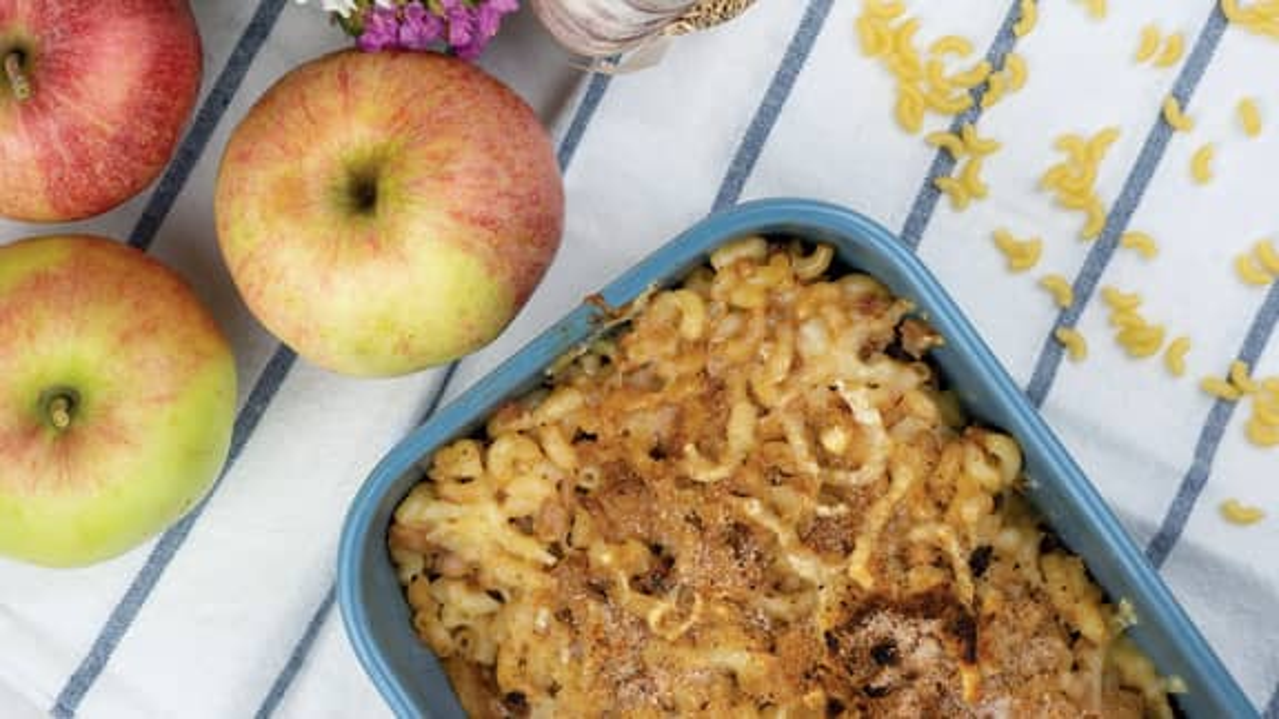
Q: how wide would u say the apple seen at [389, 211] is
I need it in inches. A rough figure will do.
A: That'd be about 3 in.
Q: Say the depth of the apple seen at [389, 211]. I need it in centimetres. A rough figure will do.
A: 58 cm.
